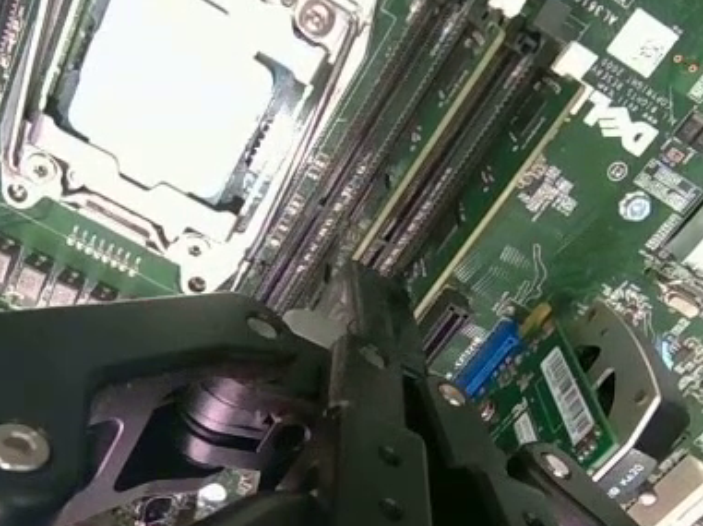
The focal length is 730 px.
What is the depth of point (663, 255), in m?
0.204
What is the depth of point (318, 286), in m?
0.214
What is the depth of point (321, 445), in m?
0.101
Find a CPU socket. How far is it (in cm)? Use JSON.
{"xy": [185, 69], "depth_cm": 17.9}
